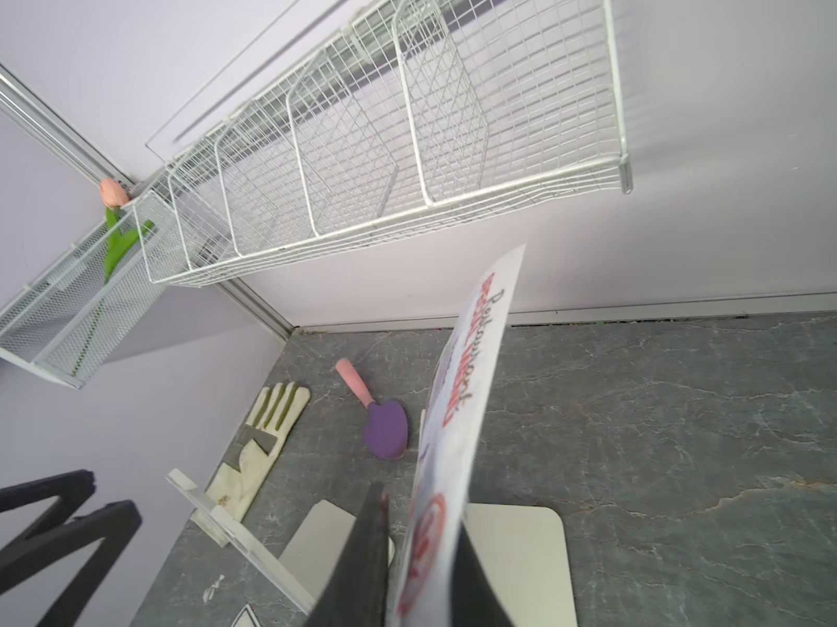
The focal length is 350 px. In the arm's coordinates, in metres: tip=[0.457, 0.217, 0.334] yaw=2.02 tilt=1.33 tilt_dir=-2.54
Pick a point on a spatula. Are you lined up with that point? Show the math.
Spatula: at (385, 434)
Going straight down, the gripper lands: below the image
Gap right in the image ≈ -0.213 m
Gap up in the image ≈ 0.216 m
Image right, in the arm's axes = (cos(yaw), sin(yaw)) = (cos(2.02), sin(2.02)) = (-0.434, 0.901)
Image up, in the arm's axes = (-sin(yaw), cos(yaw)) = (-0.901, -0.434)
Move = gap right × image right + gap up × image up = -0.213 × (-0.434, 0.901) + 0.216 × (-0.901, -0.434) = (-0.102, -0.286) m
Target = tip + move = (0.457, 0.217) + (-0.102, -0.286) = (0.355, -0.069) m
Length of the move = √((-0.102)² + (-0.286)²) = 0.304 m
Lined up (within 0.02 m)? 0.304 ≥ 0.02, so no
